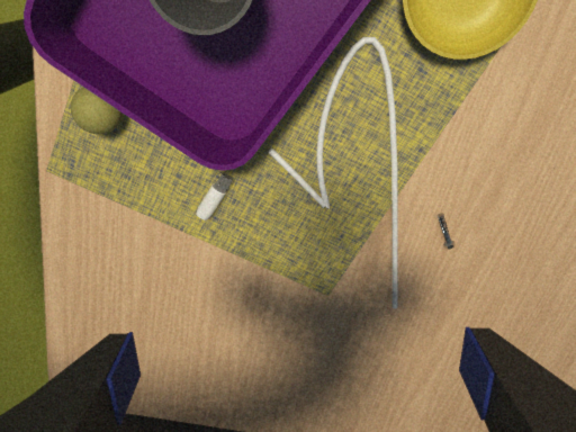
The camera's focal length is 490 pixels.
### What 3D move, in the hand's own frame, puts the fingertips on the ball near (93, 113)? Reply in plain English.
I can touch the ball near (93, 113) with my fingertips by moving 16 centimetres left, 2 centimetres up and 25 centimetres forward.

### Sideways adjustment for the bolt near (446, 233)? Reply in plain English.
Compared with the fingertips, the bolt near (446, 233) sits off to the side by 14 centimetres right.

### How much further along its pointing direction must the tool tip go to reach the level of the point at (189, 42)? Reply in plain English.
The forward offset of the point at (189, 42) from the gripper's fingertips along the gripper's axis is 29 centimetres.

